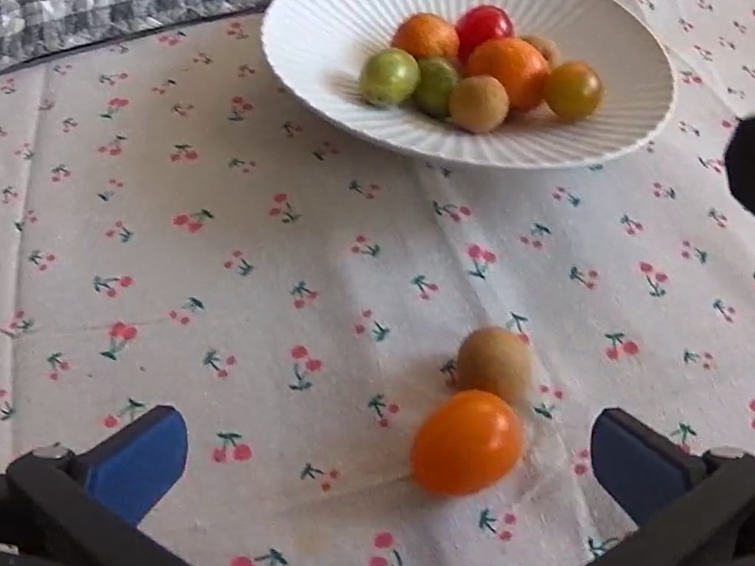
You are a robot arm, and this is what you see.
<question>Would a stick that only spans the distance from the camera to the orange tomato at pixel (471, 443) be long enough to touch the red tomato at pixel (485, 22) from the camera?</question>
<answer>No.</answer>
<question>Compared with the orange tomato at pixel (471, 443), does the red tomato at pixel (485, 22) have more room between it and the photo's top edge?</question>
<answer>No.</answer>
